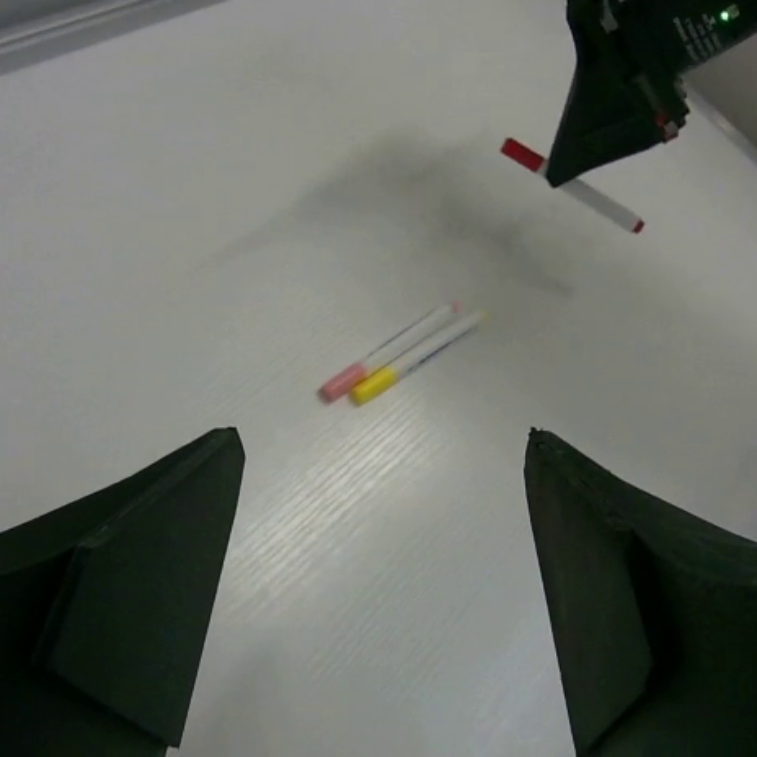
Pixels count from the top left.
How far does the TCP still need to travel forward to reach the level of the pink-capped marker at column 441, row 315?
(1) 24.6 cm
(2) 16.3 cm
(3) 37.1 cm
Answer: (1) 24.6 cm
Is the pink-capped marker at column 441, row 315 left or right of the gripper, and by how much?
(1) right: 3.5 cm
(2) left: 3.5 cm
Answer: (1) right: 3.5 cm
